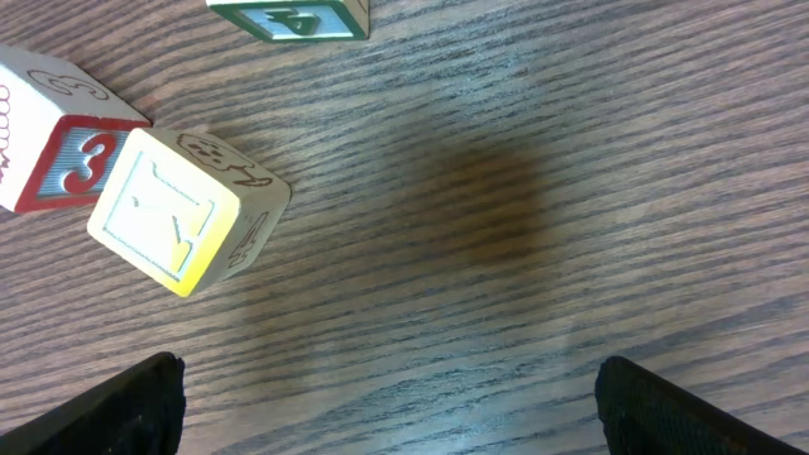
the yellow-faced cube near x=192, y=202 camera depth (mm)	93
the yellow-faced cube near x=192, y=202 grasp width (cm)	4.1
